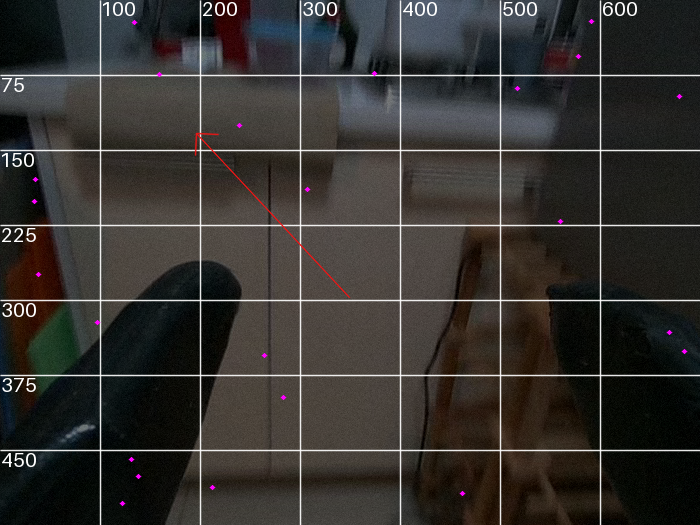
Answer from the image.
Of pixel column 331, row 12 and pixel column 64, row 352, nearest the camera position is pixel column 64, row 352.
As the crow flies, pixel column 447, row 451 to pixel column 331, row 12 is 90.5 centimeters.
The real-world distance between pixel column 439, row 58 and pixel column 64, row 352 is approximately 82.2 centimeters.
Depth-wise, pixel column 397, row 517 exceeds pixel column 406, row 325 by 20.2 centimeters.
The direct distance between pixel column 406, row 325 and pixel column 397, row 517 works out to 46.6 centimeters.
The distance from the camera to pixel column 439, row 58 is 90.2 centimeters.
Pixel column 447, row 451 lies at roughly 87.5 centimeters from the camera.
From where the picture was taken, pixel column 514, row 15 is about 88.9 centimeters away.
